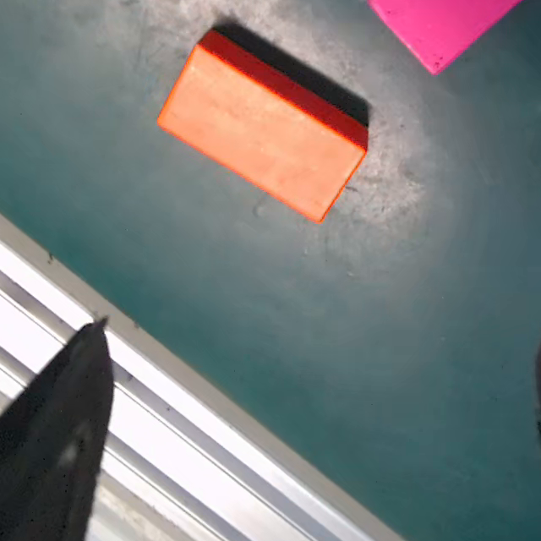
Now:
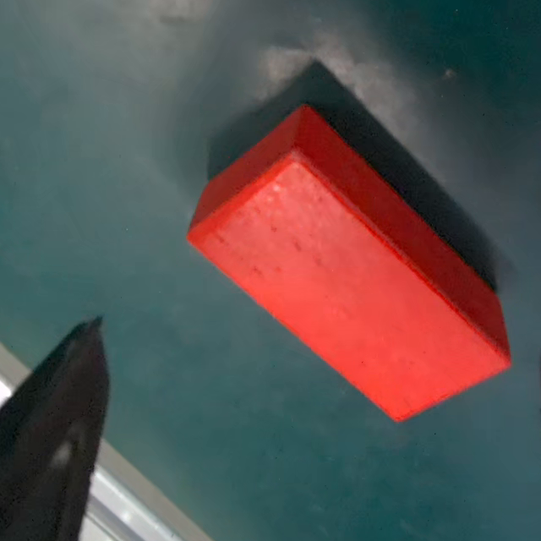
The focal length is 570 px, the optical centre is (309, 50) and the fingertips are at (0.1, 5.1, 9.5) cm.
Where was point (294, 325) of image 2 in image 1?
[230, 164]
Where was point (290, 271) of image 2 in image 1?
[220, 127]
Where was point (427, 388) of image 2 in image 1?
[327, 190]
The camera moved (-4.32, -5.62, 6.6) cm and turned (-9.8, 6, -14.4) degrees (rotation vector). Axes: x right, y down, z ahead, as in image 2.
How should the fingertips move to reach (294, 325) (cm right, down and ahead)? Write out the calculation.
In image 1: (230, 164)
Lens distortion: small
With the camera's turn undone = (230, 164) rotated by (9.8, -6, 14.4) degrees = (156, 37)
Disparity in y = 37 - 325 = -288 px
Pixels from centre = 37 - 50 = -13 px
Depth = (focal length · move down - pixels from centre · move ahead) / disparity = (570 · (-5.62) - (-13) · 6.6) / (-288) = (-3203.4 - (-85.8)) / (-288) = -3117.6 / (-288) = 10.8 cm
Right of the camera ≈ -0.3 cm
Down from the camera ≈ 4.9 cm
From the fingertips = (right, down, depth) - fingertips = (-0.3, 4.9, 10.8) - (0.1, 5.1, 9.5) = (-0.4, -0.2, 1.3) cm
Between the fingers? maybe
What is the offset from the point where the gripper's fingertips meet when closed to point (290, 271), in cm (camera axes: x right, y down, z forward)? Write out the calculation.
In image 1: (220, 127)
Lens distortion: small
With the camera's turn undone = (220, 127) rotated by (9.8, -6, 14.4) degrees = (154, -2)
Disparity in y = -2 - 271 = -273 px
Pixels from centre = -2 - 50 = -52 px
Depth = (focal length · move down - pixels from centre · move ahead) / disparity = (570 · (-5.62) - (-52) · 6.6) / (-273) = (-3203.4 - (-343.2)) / (-273) = -2860.2 / (-273) = 10.5 cm
Right of the camera ≈ -0.4 cm
Down from the camera ≈ 3.8 cm
From the fingertips = (right, down, depth) - fingertips = (-0.4, 3.8, 10.5) - (0.1, 5.1, 9.5) = (-0.5, -1.3, 1.0) cm
Between the fingers? maybe
